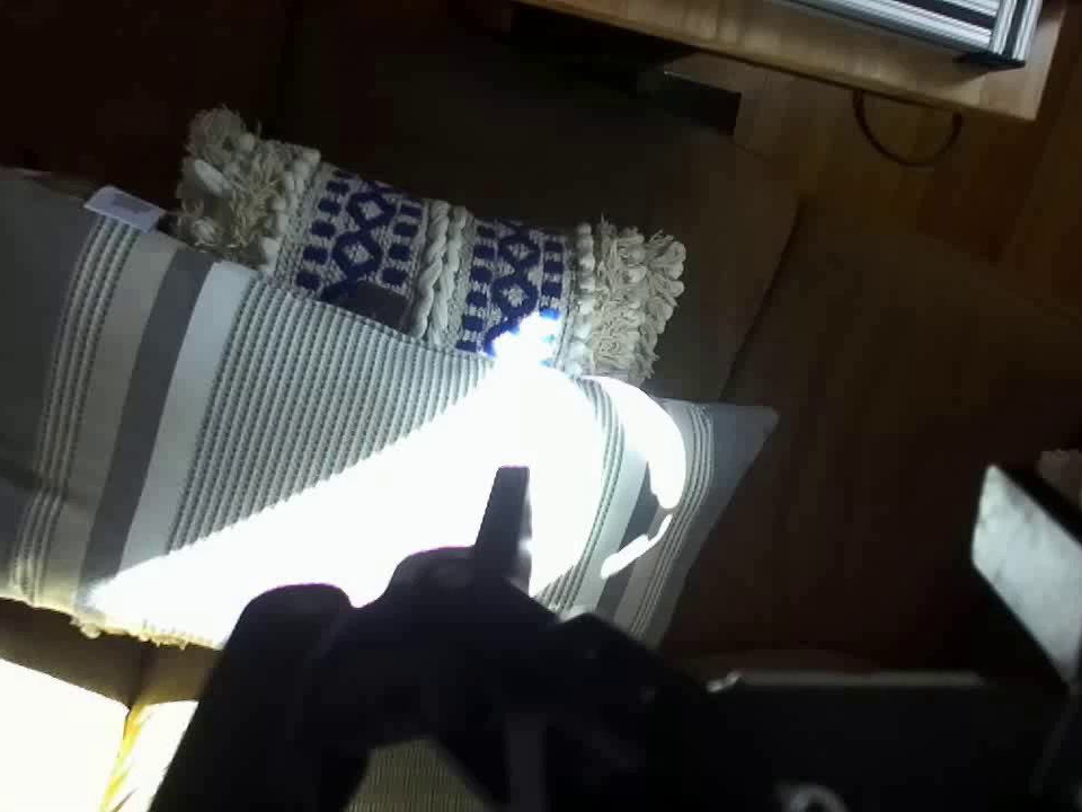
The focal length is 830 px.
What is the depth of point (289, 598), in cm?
10.6
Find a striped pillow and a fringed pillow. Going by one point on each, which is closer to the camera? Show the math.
Striped pillow: pixel (218, 447), depth: about 56.5 cm
Fringed pillow: pixel (449, 274), depth: about 71.5 cm
Compare the depths: 56.5 < 71.5
Closer: striped pillow
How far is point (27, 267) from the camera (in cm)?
52.3
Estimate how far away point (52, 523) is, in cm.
58.8
